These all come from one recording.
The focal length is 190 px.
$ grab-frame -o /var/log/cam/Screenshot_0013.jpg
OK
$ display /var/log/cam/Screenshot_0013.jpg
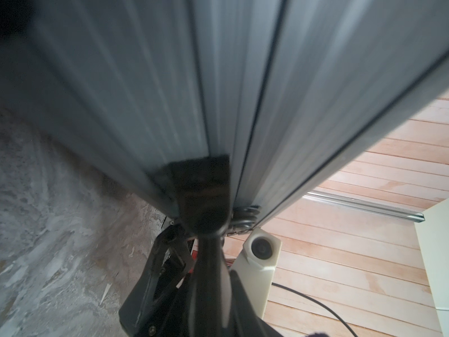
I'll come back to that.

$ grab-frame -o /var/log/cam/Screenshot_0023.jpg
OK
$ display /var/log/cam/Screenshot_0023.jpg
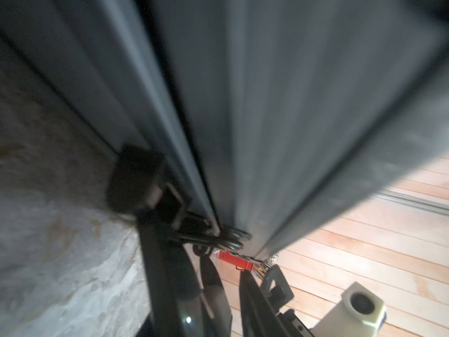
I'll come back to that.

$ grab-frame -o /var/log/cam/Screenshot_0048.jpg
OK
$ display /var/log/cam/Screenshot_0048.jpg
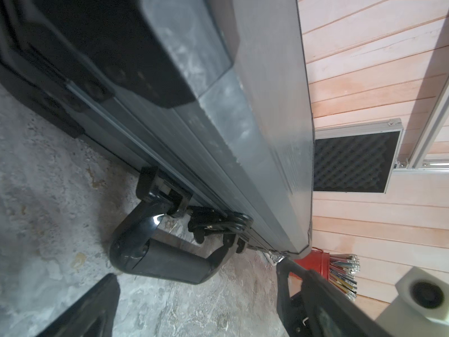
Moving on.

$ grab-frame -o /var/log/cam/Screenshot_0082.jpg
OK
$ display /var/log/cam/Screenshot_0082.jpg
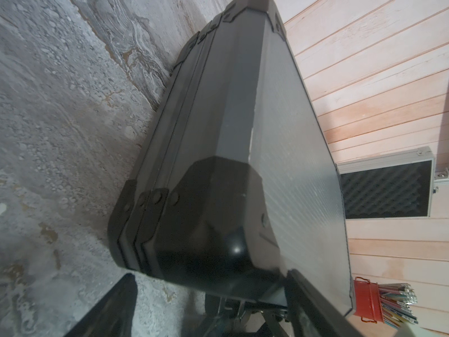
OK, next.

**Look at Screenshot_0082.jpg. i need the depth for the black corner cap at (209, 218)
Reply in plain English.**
Roughly 71 millimeters from the viewpoint.

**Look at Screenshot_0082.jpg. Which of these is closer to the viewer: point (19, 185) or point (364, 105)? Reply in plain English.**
Point (19, 185) is in front.

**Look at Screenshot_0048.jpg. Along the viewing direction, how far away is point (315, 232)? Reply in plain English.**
Estimated at 790 millimeters.

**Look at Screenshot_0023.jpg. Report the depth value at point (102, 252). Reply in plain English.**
97 millimeters, roughly.

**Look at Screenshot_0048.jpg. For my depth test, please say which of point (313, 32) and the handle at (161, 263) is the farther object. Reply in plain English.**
Point (313, 32), by depth.

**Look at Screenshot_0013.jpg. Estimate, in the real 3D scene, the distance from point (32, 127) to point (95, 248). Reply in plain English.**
My estimate is 110 millimeters.

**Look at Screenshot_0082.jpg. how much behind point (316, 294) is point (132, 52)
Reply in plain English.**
That's about 84 millimeters.

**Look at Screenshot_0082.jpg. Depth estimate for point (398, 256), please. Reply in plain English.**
It's roughly 695 millimeters from the lens.

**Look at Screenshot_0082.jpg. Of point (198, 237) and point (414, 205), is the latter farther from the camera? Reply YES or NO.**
YES.

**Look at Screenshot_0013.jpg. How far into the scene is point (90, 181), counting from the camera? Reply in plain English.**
144 millimeters, roughly.

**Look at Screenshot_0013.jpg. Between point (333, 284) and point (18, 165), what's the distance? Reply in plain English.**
approx 969 millimeters

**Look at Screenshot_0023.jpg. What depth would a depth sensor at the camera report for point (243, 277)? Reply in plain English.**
Somewhere near 89 millimeters.

